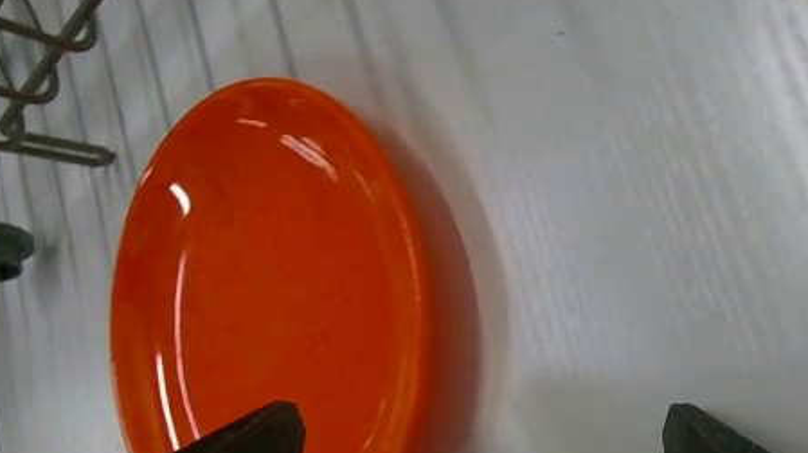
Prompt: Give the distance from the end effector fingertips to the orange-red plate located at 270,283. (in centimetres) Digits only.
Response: 11

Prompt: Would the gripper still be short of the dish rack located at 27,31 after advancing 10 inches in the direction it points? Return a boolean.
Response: false

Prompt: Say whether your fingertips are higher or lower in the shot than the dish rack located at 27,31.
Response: lower

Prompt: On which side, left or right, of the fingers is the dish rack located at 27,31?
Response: left

